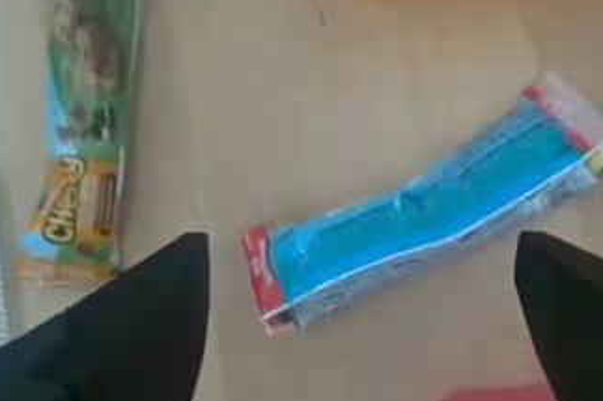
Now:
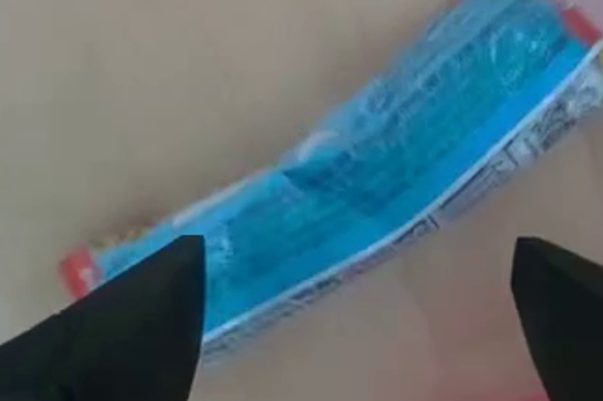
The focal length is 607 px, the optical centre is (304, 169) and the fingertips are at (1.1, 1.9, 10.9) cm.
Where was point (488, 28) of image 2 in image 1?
[524, 133]
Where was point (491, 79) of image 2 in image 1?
[524, 159]
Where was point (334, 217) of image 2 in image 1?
[424, 219]
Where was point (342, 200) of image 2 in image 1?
[430, 210]
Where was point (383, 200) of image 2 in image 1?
[454, 214]
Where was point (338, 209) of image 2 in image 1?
[427, 215]
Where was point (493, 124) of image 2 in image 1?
[522, 182]
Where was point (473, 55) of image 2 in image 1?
[514, 145]
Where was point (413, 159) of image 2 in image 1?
[474, 194]
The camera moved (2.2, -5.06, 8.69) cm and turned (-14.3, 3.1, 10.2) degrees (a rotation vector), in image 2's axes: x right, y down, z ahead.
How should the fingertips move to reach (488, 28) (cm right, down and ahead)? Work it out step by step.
Match in image 1: (524, 133)
Lens distortion: small
Without the rotation = (524, 133) rotated by (14.3, -3.1, -10.2) degrees = (475, -60)
Disparity in y = -60 − 28 = -88 px
Pixels from centre = -60 − 169 = -229 px
Depth = (focal length × move down − pixels from centre × move ahead) ÷ disparity = (607 × (-5.06) − (-229) × 8.69) ÷ (-88) = (-3071.42 − (-1990.01)) ÷ (-88) = -1081.41 ÷ (-88) = 12.3 cm
Right of the camera = (x − centre x) × depth ÷ focal length = (488 − 304) × 12.3 ÷ 607 = 3.7 cm
Down from the camera = (y − centre y) × depth ÷ focal length = (28 − 169) × 12.3 ÷ 607 = -2.9 cm
Offset = (right, down, depth) − fingertips = (3.7, -2.9, 12.3) − (1.1, 1.9, 10.9) = (2.6, -4.8, 1.4) cm
Between the fingers? no
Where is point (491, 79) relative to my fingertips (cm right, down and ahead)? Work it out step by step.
Match in image 1: (524, 159)
Lens distortion: small
Without the rotation = (524, 159) rotated by (14.3, -3.1, -10.2) degrees = (477, -32)
Disparity in y = -32 − 79 = -111 px
Pixels from centre = -32 − 169 = -201 px
Depth = (focal length × move down − pixels from centre × move ahead) ÷ disparity = (607 × (-5.06) − (-201) × 8.69) ÷ (-111) = (-3071.42 − (-1746.69)) ÷ (-111) = -1324.73 ÷ (-111) = 11.9 cm
Right of the camera = (x − centre x) × depth ÷ focal length = (491 − 304) × 11.9 ÷ 607 = 3.7 cm
Down from the camera = (y − centre y) × depth ÷ focal length = (79 − 169) × 11.9 ÷ 607 = -1.8 cm
Offset = (right, down, depth) − fingertips = (3.7, -1.8, 11.9) − (1.1, 1.9, 10.9) = (2.6, -3.7, 1.0) cm
Between the fingers? no
